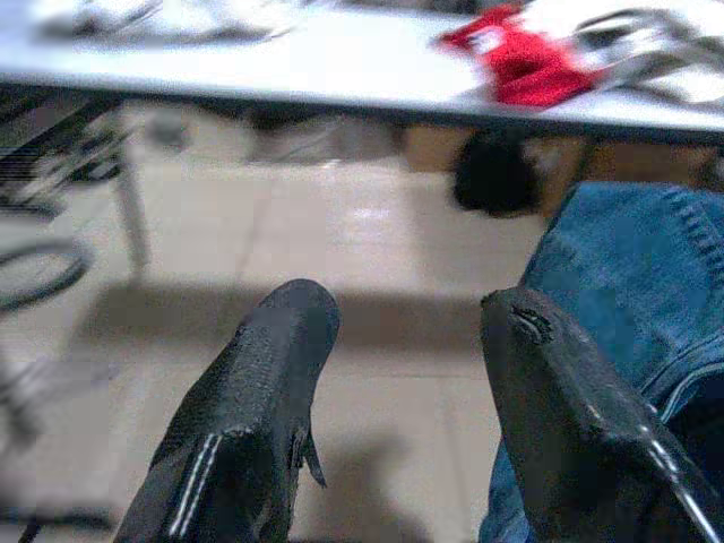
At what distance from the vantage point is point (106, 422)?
89.3 cm

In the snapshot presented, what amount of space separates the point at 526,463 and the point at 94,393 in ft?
3.525

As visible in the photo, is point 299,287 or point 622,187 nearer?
point 299,287

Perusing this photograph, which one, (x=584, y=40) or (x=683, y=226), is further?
(x=584, y=40)

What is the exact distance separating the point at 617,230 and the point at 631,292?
0.043 m

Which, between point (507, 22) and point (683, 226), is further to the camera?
point (507, 22)

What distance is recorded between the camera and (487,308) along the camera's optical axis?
9.4 cm

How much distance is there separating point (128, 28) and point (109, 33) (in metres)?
0.023

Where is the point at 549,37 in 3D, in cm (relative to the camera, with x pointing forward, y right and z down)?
(60.4, 24.0, -31.4)

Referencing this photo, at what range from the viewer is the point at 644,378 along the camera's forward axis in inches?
9.34

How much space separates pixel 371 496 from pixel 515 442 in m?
0.848

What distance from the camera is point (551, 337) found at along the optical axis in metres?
0.072

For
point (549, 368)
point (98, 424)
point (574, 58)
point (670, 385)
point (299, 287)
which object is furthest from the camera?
point (98, 424)

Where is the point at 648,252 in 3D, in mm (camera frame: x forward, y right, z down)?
(264, 163, -12)

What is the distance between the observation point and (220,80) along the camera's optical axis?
447 millimetres

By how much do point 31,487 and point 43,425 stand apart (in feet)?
0.388

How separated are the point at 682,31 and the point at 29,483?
1227 millimetres

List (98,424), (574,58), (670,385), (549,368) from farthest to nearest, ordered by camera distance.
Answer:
1. (98,424)
2. (574,58)
3. (670,385)
4. (549,368)

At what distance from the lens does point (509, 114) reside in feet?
1.529

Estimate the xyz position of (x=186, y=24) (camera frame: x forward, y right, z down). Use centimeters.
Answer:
(59.2, -24.0, -32.7)

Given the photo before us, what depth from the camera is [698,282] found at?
0.241 metres

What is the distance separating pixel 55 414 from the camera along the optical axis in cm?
89.9

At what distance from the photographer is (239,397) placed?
0.201 feet
